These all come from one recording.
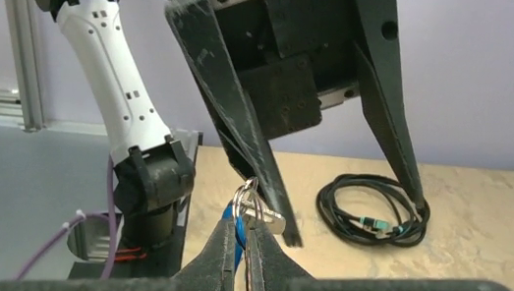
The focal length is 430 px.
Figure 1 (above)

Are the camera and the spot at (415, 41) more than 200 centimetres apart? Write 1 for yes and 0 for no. 0
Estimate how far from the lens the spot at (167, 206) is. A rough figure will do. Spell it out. Fifty-four centimetres.
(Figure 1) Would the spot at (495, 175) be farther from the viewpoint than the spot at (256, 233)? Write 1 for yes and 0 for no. 1
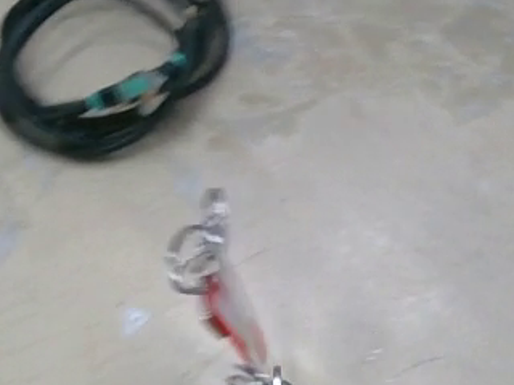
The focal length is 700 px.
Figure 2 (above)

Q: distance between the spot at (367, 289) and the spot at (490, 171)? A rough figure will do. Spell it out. Ten centimetres.
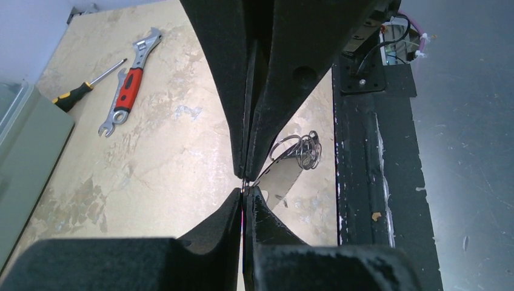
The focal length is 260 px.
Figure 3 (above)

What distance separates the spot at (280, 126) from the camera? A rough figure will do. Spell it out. Ten centimetres.
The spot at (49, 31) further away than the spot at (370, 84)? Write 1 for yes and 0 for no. 1
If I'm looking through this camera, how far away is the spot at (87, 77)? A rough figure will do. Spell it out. Sixty-one centimetres.
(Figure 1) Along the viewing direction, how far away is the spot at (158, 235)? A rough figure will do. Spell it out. Fifty-five centimetres.
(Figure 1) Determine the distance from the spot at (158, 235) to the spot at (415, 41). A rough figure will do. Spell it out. Fifty-four centimetres.
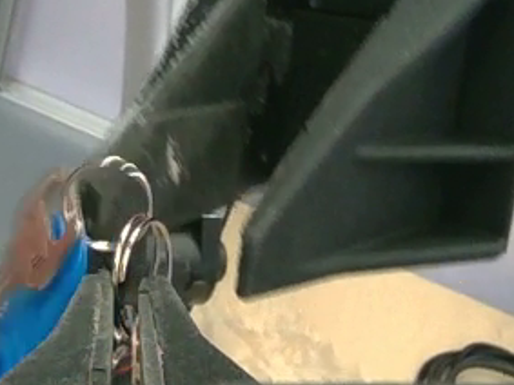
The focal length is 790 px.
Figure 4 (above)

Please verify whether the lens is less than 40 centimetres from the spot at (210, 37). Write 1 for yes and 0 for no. 1
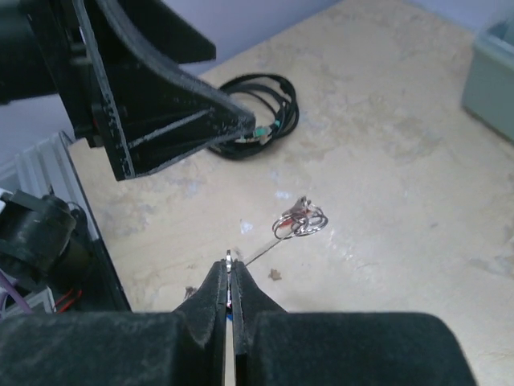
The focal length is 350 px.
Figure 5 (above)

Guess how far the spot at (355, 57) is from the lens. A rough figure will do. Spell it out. Sixty-four centimetres.
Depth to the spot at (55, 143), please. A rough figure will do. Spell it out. Sixty-one centimetres.
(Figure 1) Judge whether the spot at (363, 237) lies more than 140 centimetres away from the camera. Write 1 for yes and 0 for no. 0
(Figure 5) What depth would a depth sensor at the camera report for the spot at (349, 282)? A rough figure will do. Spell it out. Forty-one centimetres.
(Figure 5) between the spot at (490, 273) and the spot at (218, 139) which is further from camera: The spot at (490, 273).
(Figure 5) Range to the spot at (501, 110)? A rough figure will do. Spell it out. Forty-seven centimetres.
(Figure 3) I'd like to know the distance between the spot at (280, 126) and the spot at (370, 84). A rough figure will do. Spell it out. Thirty-seven centimetres.
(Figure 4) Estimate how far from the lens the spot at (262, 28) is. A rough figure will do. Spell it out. Twenty centimetres.
